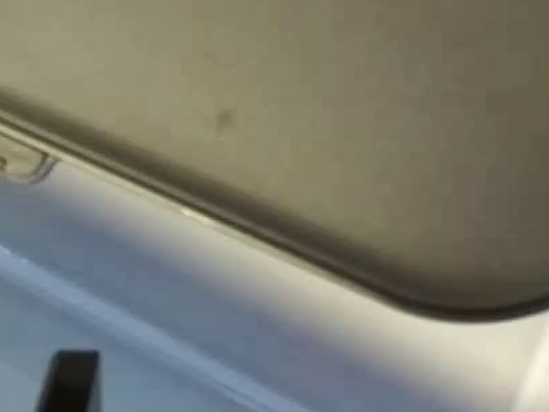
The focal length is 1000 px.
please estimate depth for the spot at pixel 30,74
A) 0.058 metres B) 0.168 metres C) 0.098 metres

B) 0.168 metres

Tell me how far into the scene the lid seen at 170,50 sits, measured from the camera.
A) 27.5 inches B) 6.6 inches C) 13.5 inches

B) 6.6 inches

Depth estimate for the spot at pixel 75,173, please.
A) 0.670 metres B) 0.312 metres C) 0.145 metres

B) 0.312 metres

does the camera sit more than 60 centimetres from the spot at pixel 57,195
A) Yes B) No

B) No

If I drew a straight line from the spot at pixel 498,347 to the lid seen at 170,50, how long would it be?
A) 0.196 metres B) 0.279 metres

A) 0.196 metres

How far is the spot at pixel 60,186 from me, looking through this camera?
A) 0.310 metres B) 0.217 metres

A) 0.310 metres

